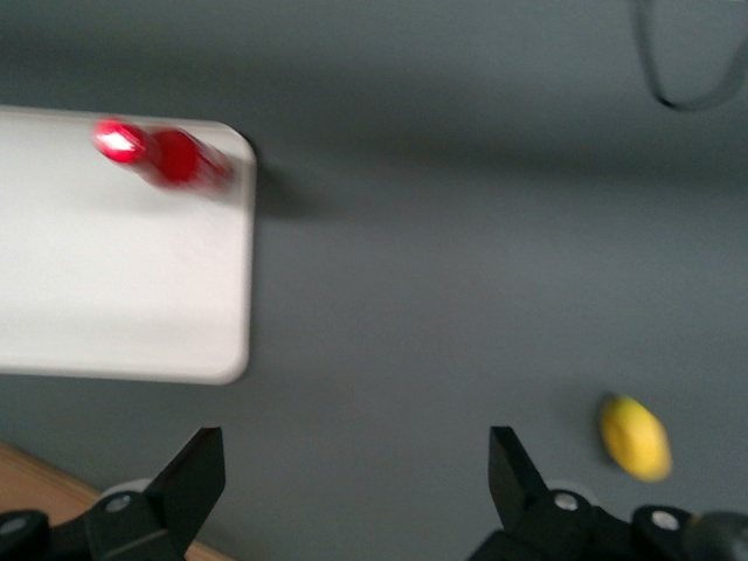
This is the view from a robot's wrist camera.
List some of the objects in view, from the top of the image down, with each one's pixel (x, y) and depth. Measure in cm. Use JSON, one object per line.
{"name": "red bottle", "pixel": [167, 158], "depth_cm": 33.9}
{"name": "white tray", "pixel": [105, 271], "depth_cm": 46.2}
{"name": "yellow lemon", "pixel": [631, 435], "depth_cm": 46.7}

